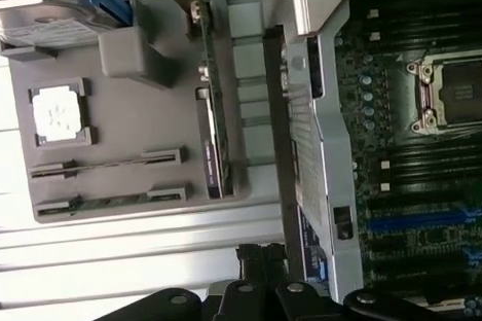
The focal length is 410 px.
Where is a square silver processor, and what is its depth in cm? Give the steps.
Position in the image: (464, 93)
Edge pixels: (460, 51), (466, 131)
Size in pixels = sqrt((466 - 460)^2 + (131 - 51)^2) = 80 px
Physical size: about 7.5 cm
Depth = focal length * physical size / size in pixels = 410 * 7.5 / 80 = 38.4 cm
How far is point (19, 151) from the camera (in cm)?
40.5
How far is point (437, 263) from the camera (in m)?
0.39
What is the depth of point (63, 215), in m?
0.38
